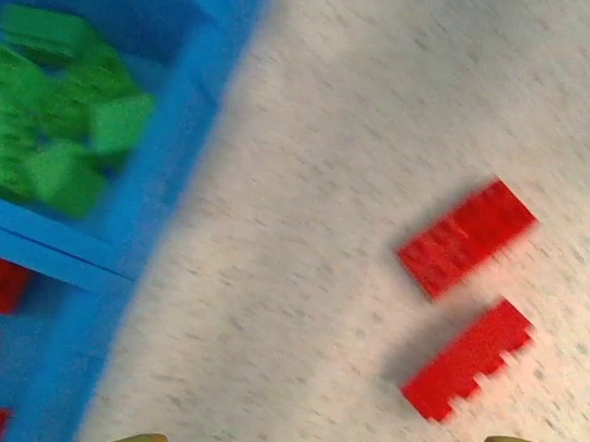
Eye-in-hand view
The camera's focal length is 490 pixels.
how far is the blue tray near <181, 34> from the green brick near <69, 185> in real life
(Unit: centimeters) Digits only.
11
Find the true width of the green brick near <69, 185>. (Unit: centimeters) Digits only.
4
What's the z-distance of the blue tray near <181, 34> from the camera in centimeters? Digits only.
28
